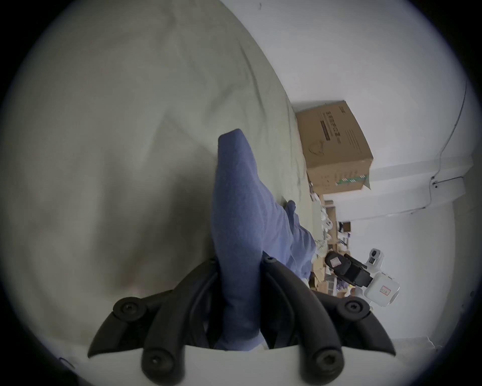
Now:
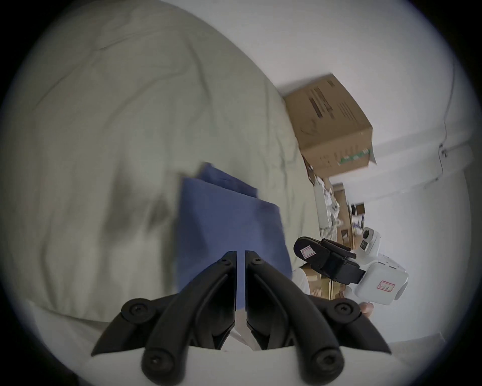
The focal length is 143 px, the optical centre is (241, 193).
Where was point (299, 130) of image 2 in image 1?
[307, 148]
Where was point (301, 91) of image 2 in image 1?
[314, 112]
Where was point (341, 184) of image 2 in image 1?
[331, 201]
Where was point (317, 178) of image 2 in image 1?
[314, 194]
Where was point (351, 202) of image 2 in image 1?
[339, 219]
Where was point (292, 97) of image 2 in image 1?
[303, 116]
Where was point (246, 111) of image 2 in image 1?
[280, 130]
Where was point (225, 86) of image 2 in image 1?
[268, 103]
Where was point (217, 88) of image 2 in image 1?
[265, 105]
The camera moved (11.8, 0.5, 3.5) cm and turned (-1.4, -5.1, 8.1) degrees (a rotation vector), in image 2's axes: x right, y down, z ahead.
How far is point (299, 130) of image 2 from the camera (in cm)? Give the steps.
Same point in image 1: (307, 148)
Lens distortion: too large to triangulate
Depth by eye: about 84.3 cm
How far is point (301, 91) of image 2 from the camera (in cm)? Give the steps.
Same point in image 1: (314, 112)
Lens distortion: too large to triangulate
Depth by eye: about 88.2 cm
